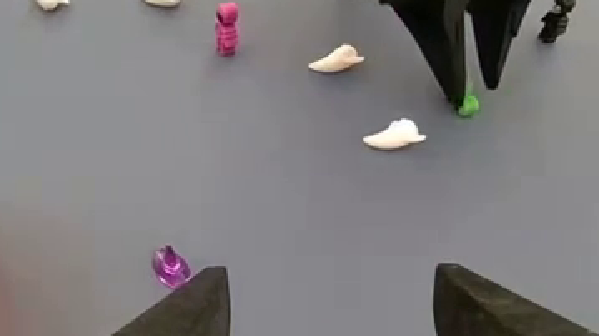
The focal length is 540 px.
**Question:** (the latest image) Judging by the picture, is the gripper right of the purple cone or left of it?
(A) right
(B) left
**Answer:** A

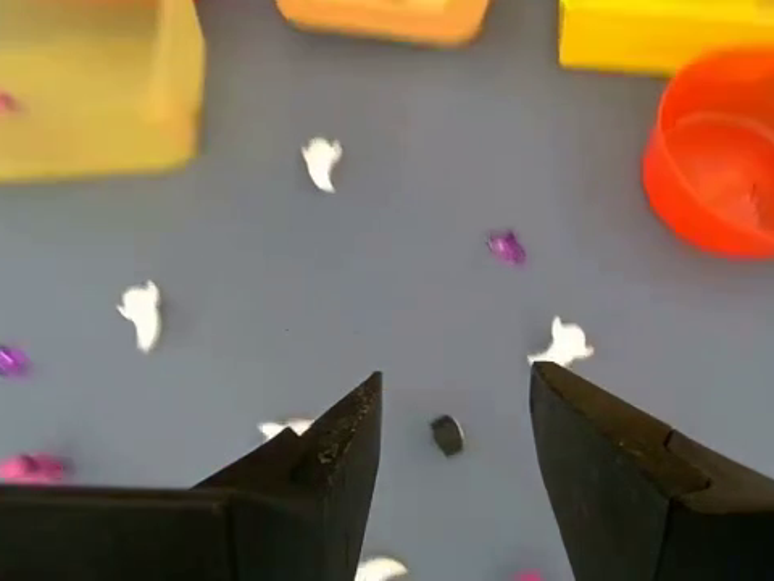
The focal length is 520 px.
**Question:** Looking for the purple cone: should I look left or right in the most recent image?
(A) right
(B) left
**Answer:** A

